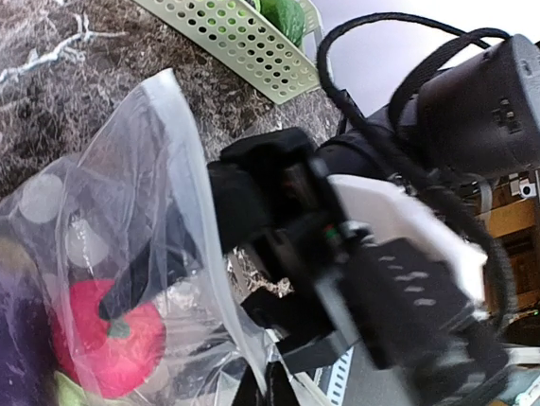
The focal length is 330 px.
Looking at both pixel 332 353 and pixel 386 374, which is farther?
pixel 386 374

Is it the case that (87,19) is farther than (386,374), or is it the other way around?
(386,374)

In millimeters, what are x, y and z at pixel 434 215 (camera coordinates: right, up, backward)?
(47, -3, -84)

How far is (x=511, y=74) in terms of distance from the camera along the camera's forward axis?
92 mm

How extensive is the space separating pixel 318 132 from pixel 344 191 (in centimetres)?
39.3

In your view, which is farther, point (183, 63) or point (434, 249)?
point (183, 63)

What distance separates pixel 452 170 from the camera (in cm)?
13.4

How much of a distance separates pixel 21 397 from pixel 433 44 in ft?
2.58

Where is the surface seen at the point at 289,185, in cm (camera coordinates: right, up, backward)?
(0.8, 0.7, -12.5)

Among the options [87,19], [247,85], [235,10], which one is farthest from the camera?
[247,85]

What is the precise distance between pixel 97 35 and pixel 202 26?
0.12 m

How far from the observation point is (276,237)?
126 millimetres

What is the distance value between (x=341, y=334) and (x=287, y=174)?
0.241 feet

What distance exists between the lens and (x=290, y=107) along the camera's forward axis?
45.3 centimetres

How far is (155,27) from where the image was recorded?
0.29 m

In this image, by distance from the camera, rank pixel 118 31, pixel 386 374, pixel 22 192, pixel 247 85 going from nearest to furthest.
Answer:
pixel 22 192 → pixel 118 31 → pixel 247 85 → pixel 386 374

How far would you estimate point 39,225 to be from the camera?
152 millimetres

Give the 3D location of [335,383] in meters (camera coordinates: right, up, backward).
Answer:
(0.078, -0.211, -0.336)

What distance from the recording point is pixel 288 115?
17.40 inches

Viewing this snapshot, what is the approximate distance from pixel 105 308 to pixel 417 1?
69.1 cm

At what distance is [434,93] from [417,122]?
17 mm

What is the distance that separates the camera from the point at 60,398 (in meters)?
0.13

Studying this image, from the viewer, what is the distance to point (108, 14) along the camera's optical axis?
0.25 metres
